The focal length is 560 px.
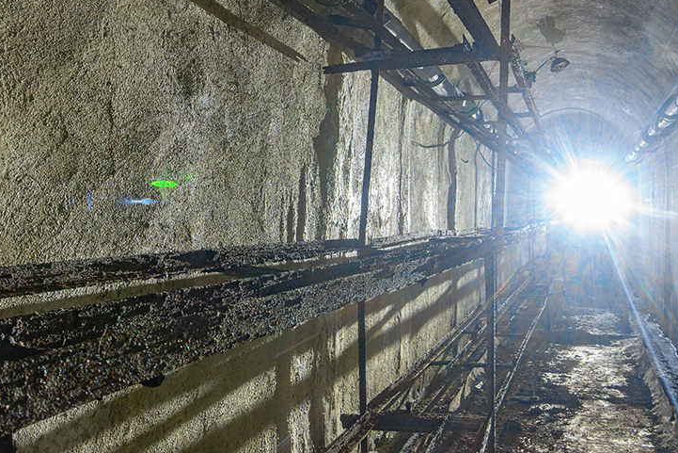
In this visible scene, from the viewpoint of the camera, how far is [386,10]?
427 centimetres

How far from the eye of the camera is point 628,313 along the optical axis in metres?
12.1

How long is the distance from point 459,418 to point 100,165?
10.7 feet

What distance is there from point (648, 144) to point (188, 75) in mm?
10963

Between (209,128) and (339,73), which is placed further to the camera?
(339,73)

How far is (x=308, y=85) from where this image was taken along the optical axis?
12.4 ft

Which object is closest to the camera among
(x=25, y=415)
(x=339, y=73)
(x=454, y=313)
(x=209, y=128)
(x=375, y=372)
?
(x=25, y=415)

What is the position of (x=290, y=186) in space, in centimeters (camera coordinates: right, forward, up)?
(-30, 358, 26)

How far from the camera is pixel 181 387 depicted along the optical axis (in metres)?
2.66

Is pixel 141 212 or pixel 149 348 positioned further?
pixel 141 212

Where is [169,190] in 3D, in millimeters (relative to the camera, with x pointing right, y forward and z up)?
(-753, 2555, 164)

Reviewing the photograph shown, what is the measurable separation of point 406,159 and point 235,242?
353 cm

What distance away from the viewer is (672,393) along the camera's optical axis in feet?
20.8

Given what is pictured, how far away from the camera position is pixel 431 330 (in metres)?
7.17

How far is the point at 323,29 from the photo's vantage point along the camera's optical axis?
11.7 ft

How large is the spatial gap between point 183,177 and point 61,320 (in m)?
1.57

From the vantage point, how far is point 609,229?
28.4 metres

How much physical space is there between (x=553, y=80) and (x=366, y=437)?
29.0 ft

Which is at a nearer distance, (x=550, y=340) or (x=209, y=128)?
(x=209, y=128)

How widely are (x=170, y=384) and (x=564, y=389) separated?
6297 millimetres

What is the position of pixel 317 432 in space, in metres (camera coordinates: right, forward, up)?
(-0.14, 4.05, -1.46)

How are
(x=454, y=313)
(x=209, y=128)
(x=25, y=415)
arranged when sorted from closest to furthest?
(x=25, y=415) < (x=209, y=128) < (x=454, y=313)

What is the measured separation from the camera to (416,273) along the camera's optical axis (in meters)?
3.17
